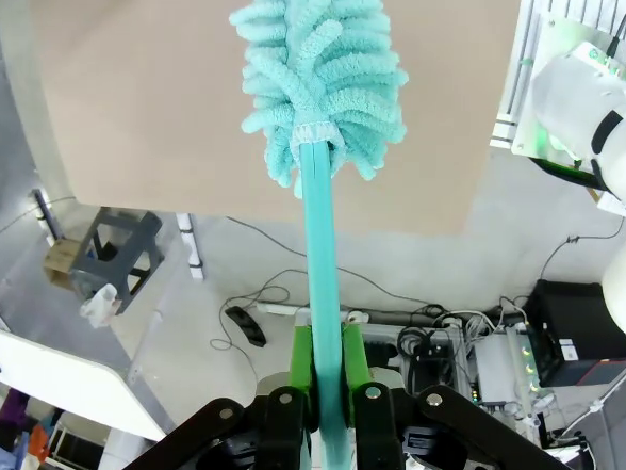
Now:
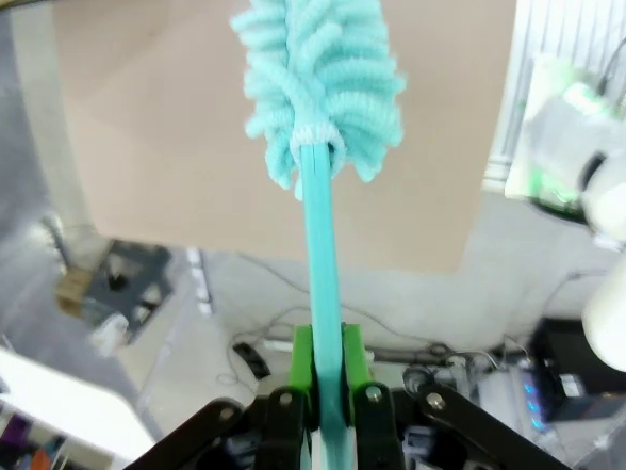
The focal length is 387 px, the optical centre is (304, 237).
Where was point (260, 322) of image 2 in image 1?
[253, 286]
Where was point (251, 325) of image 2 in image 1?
[244, 289]
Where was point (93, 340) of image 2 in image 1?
[82, 311]
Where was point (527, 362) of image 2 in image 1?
[524, 325]
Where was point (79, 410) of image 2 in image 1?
[73, 386]
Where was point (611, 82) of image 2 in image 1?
[622, 44]
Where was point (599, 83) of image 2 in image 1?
[610, 44]
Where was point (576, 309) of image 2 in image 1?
[573, 272]
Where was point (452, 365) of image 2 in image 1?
[449, 326]
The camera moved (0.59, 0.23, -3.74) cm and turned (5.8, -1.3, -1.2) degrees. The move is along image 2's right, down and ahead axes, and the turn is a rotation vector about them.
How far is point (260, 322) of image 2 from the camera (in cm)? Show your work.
Match in image 1: (253, 286)
Lens distortion: small
With the camera's turn undone = (253, 286) rotated by (-5.8, 1.3, 1.2) degrees = (260, 325)
Parallax in y = 325 - 322 = 3 px, too small to triangulate
Depth: about 200.1 cm
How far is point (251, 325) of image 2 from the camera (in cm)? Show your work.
Match in image 1: (244, 289)
Lens distortion: small
With the camera's turn undone = (244, 289) rotated by (-5.8, 1.3, 1.2) degrees = (250, 328)
Parallax in y = 328 - 325 = 3 px, too small to triangulate
Depth: about 202.6 cm
